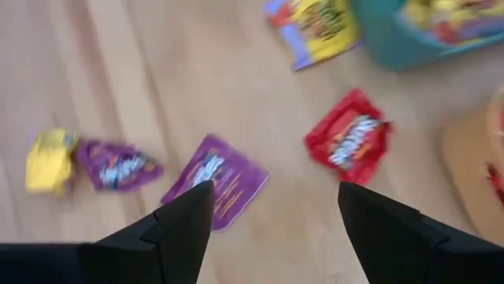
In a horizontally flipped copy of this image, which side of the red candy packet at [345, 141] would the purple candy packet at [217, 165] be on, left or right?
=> Right.
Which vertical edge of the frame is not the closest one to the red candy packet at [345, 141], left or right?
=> Left.
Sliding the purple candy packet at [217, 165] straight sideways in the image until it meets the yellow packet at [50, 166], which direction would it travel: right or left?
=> Left.
